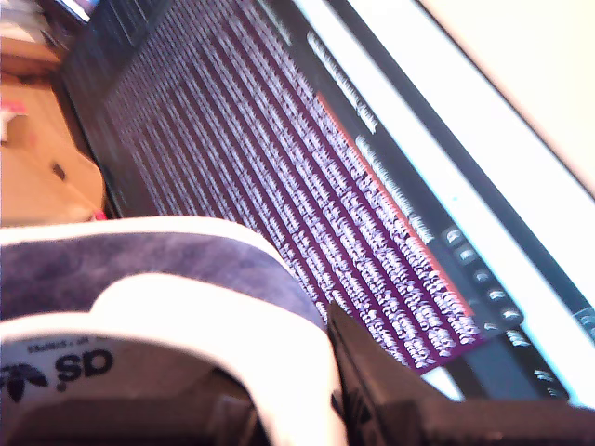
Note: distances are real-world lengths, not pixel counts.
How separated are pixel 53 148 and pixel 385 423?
0.521m

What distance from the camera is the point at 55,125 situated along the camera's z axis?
1.947 ft

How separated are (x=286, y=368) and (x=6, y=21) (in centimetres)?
69.1

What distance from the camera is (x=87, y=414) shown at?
5.5 centimetres

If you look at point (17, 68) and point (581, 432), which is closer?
point (581, 432)

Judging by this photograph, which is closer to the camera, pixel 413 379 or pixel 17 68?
pixel 413 379

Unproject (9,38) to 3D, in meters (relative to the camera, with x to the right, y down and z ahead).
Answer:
(-0.390, -0.246, 0.561)

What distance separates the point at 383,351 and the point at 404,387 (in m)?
0.016

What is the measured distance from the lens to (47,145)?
1.600 ft

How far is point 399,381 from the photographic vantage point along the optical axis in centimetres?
8.4

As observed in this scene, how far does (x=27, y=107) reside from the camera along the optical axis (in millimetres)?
583

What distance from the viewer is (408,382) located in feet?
0.276

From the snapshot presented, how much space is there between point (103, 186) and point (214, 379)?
0.383 m

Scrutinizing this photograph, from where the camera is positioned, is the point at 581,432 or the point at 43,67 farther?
the point at 43,67

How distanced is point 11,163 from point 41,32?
0.827 feet

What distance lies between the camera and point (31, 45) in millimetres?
579

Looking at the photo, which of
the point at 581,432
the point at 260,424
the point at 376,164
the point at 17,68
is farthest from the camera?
the point at 17,68

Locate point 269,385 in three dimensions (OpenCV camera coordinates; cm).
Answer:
(-0.7, 3.2, 8.3)

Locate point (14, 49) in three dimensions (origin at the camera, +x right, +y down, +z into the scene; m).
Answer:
(-0.380, -0.229, 0.556)

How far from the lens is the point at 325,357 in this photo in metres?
0.094

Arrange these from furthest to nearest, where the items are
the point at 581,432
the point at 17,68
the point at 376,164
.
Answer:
the point at 17,68, the point at 376,164, the point at 581,432

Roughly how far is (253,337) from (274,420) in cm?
1.7

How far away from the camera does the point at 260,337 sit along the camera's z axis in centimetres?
8.9
